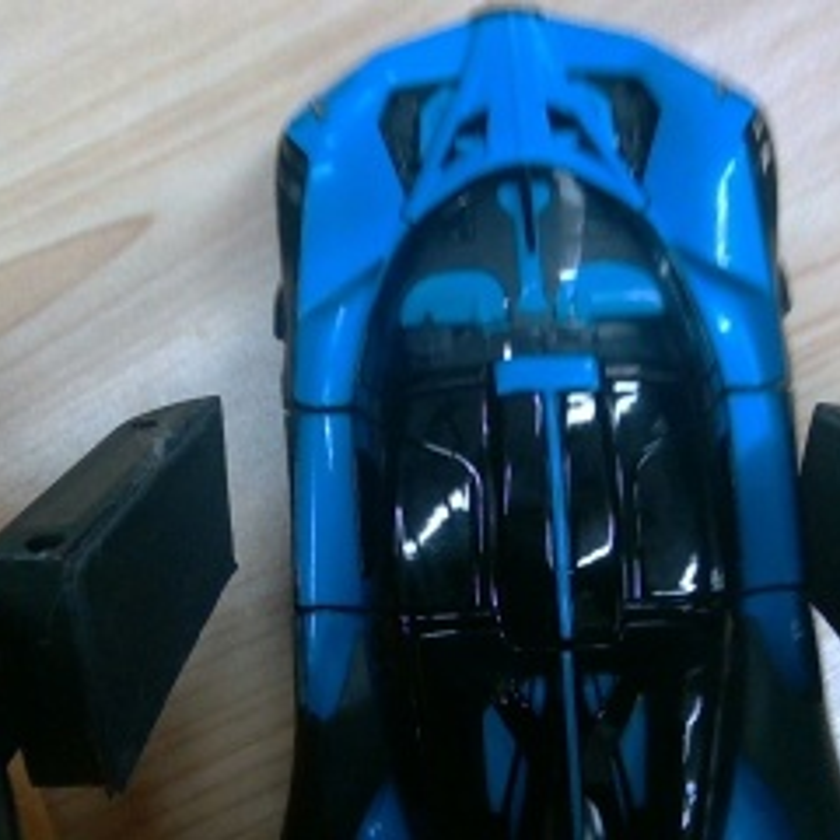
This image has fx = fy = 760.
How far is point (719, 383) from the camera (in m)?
0.085
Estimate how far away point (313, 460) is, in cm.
8.5
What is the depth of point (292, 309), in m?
0.089
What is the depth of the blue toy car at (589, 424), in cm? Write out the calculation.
Real span ≈ 5.6 cm
Opposite edges: (287, 431), (787, 420)
Span in the image = √((787 - 287)² + (431 - 420)²) = 500 px
Distance = focal length × real span / span in the image = 760 × 5.6 / 500 = 8.5 cm
